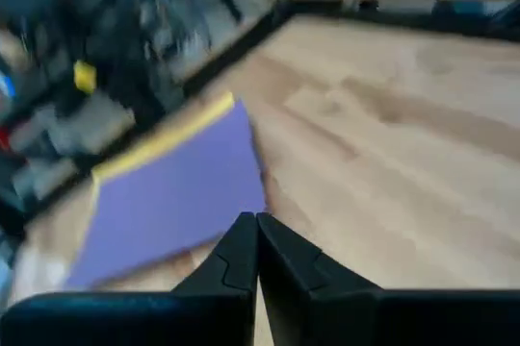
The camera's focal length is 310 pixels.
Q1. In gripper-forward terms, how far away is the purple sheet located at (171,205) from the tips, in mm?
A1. 293

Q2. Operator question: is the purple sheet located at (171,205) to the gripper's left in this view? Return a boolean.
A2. True

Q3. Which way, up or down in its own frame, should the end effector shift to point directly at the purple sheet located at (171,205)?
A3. down

